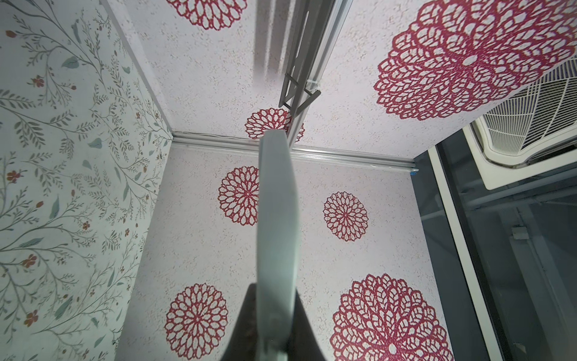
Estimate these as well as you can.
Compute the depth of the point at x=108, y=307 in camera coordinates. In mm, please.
433
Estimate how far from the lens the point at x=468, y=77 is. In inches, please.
19.1
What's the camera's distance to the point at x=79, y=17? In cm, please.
30.6
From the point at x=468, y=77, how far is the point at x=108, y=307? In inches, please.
37.6
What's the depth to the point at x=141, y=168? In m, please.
0.518
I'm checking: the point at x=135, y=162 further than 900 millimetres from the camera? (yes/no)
No.
